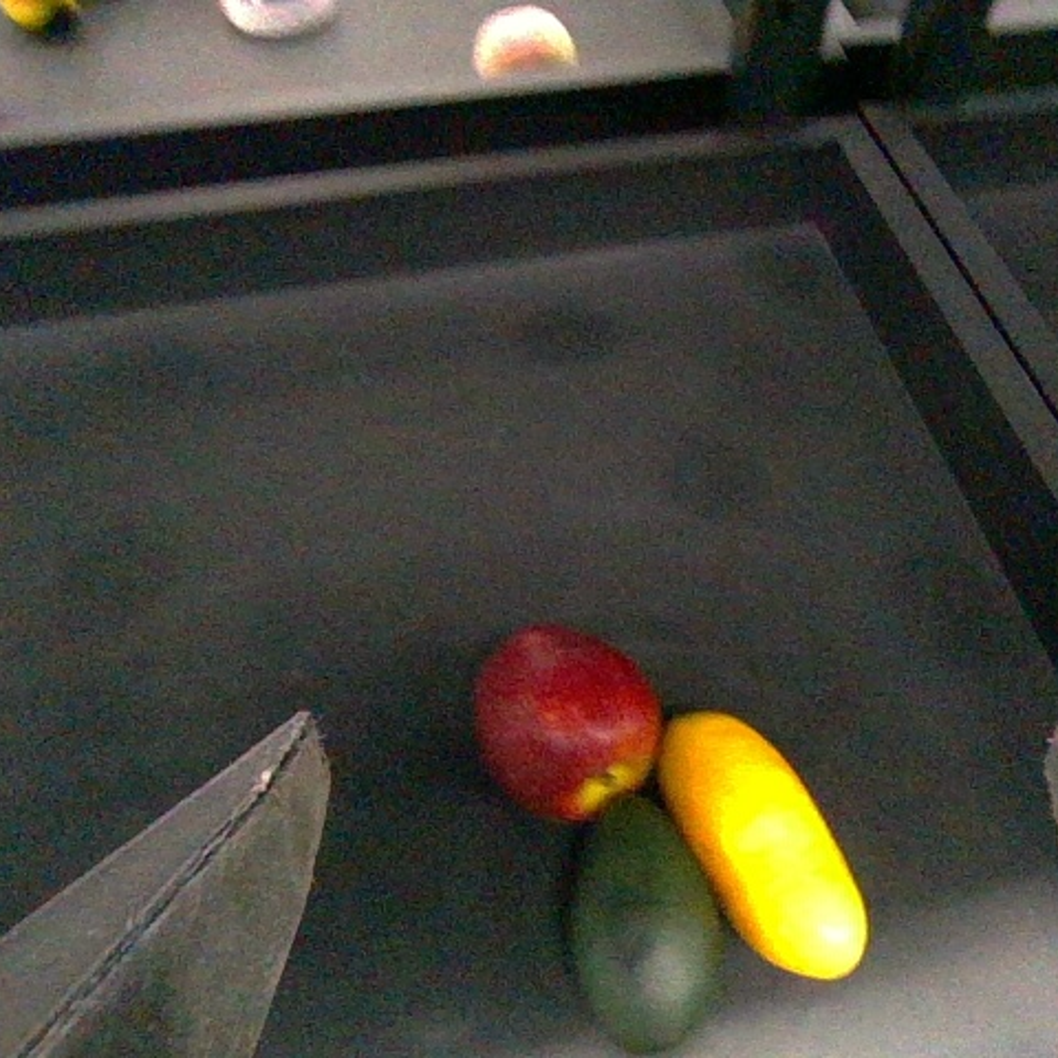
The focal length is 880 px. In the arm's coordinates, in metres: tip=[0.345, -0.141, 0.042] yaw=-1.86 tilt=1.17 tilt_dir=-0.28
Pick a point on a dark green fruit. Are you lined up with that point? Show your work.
Dark green fruit: pixel (642, 918)
Spot straight below the gripper: below the image
Error right in the image ≈ 0.006 m
Error up in the image ≈ 0.043 m
Image right, in the arm's axes = (cos(yaw), sin(yaw)) = (cos(-1.86), sin(-1.86)) = (-0.285, -0.958)
Image up, in the arm's axes = (-sin(yaw), cos(yaw)) = (0.958, -0.285)
Move = error right * image right + error up * image up = 0.006 * (-0.285, -0.958) + 0.043 * (0.958, -0.285) = (0.039, -0.018) m
New position = tip + move = (0.345, -0.141) + (0.039, -0.018) = (0.384, -0.159) m
Distance to move = sqrt(0.039^2 + (-0.018)^2) = 0.043 m
Lined up (within 0.02 m)? 0.043 >= 0.02, so no
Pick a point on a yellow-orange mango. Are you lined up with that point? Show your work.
Yellow-orange mango: pixel (763, 843)
Spot straight below the gripper: below the image
Error right in the image ≈ 0.055 m
Error up in the image ≈ 0.072 m
Image right, in the arm's axes = (cos(yaw), sin(yaw)) = (cos(-1.86), sin(-1.86)) = (-0.285, -0.958)
Image up, in the arm's axes = (-sin(yaw), cos(yaw)) = (0.958, -0.285)
Move = error right * image right + error up * image up = 0.055 * (-0.285, -0.958) + 0.072 * (0.958, -0.285) = (0.053, -0.073) m
New position = tip + move = (0.345, -0.141) + (0.053, -0.073) = (0.398, -0.214) m
Distance to move = sqrt(0.053^2 + (-0.073)^2) = 0.090 m
Lined up (within 0.02 m)? 0.090 >= 0.02, so no
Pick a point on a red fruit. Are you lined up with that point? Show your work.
Red fruit: pixel (565, 719)
Spot straight below the gripper: below the image
Error right in the image ≈ -0.026 m
Error up in the image ≈ 0.119 m
Image right, in the arm's axes = (cos(yaw), sin(yaw)) = (cos(-1.86), sin(-1.86)) = (-0.285, -0.958)
Image up, in the arm's axes = (-sin(yaw), cos(yaw)) = (0.958, -0.285)
Move = error right * image right + error up * image up = -0.026 * (-0.285, -0.958) + 0.119 * (0.958, -0.285) = (0.121, -0.009) m
New position = tip + move = (0.345, -0.141) + (0.121, -0.009) = (0.466, -0.150) m
Distance to move = sqrt(0.121^2 + (-0.009)^2) = 0.121 m
Lined up (within 0.02 m)? 0.121 >= 0.02, so no
